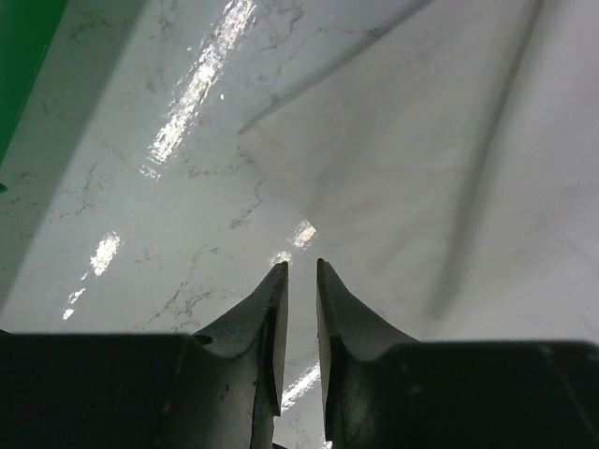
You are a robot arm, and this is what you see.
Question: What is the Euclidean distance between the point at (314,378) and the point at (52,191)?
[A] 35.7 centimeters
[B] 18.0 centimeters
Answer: [B] 18.0 centimeters

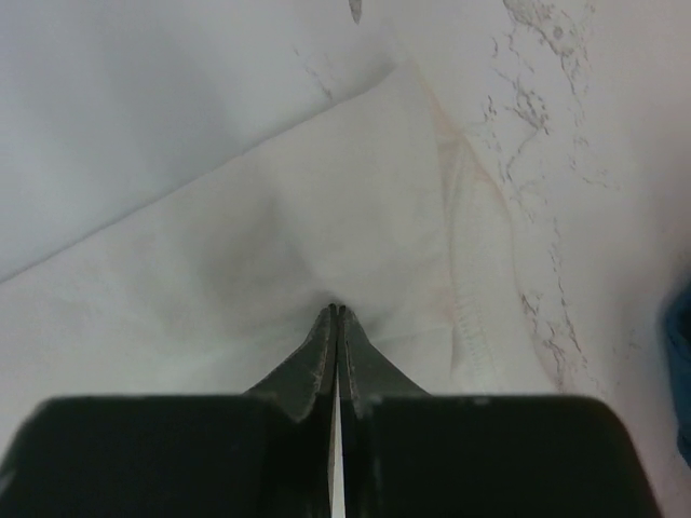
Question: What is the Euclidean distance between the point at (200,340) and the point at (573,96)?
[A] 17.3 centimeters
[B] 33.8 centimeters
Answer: [A] 17.3 centimeters

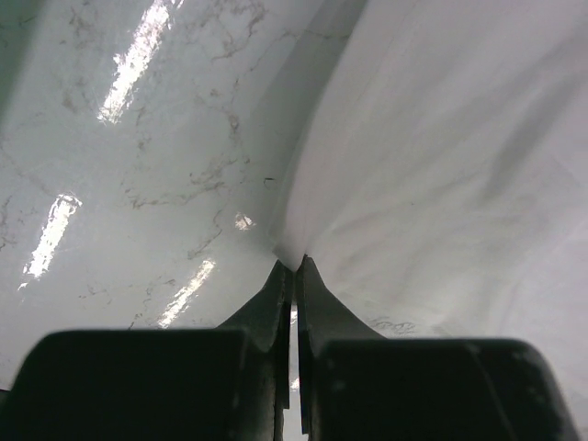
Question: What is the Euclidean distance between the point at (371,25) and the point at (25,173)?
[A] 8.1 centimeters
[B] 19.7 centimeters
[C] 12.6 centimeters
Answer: [C] 12.6 centimeters

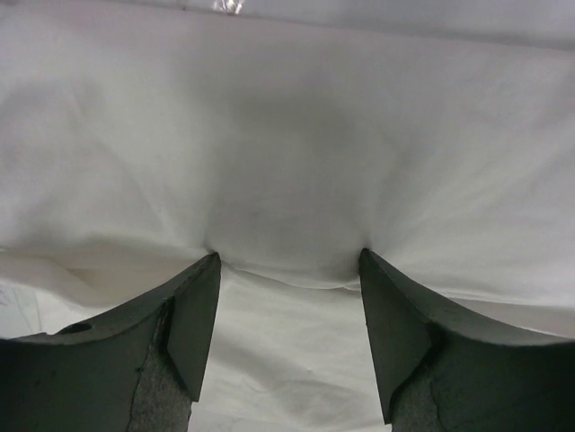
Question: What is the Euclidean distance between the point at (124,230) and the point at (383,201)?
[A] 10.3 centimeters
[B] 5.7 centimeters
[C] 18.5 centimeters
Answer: [A] 10.3 centimeters

